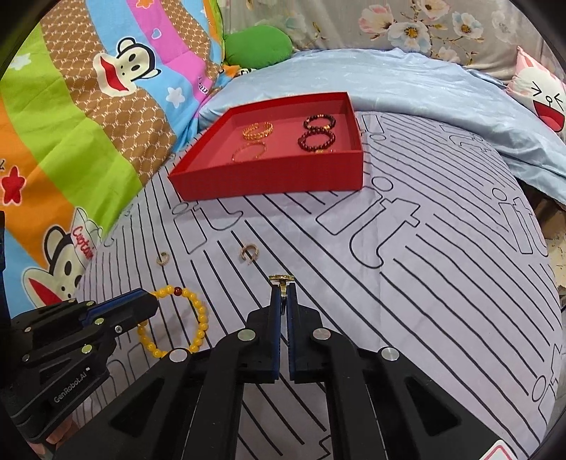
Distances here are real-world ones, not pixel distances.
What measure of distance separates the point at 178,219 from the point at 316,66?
2.343 ft

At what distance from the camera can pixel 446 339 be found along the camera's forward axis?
11.7 cm

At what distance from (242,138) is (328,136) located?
16.1 centimetres

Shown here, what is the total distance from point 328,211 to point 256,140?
0.224m

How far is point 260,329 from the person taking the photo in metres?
0.086

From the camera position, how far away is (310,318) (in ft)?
0.301

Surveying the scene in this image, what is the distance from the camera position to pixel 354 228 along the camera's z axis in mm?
199

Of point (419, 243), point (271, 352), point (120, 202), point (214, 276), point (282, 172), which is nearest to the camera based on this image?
point (271, 352)

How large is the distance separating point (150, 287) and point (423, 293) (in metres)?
0.272

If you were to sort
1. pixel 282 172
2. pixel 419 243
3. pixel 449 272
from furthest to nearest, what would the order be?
pixel 282 172, pixel 419 243, pixel 449 272

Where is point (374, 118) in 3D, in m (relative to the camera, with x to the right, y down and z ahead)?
(0.164, -0.216, 0.330)

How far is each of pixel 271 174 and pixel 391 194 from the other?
13.2 centimetres

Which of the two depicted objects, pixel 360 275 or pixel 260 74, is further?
pixel 260 74

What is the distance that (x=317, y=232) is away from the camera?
206mm

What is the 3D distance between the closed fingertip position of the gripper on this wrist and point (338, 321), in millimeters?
53

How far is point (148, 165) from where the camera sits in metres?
0.379

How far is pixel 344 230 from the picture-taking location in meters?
0.201

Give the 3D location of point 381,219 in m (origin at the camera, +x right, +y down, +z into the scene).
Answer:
(0.095, -0.018, 0.198)

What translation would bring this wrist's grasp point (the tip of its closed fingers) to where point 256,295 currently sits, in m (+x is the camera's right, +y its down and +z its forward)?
(-0.025, 0.013, 0.052)

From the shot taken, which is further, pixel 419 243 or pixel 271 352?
pixel 419 243

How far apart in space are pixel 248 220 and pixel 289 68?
72.6 centimetres

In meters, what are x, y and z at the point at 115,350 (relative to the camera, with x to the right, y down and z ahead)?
(-0.189, 0.126, 0.167)

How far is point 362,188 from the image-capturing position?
22.9cm

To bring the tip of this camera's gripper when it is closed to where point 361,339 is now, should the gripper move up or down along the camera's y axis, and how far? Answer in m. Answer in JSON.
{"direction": "down", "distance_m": 0.037}

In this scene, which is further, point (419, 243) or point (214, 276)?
point (214, 276)

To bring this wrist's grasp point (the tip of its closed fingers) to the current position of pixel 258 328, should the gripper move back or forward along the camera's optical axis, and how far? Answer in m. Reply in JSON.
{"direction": "back", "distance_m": 0.042}

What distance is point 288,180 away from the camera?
23.2 centimetres
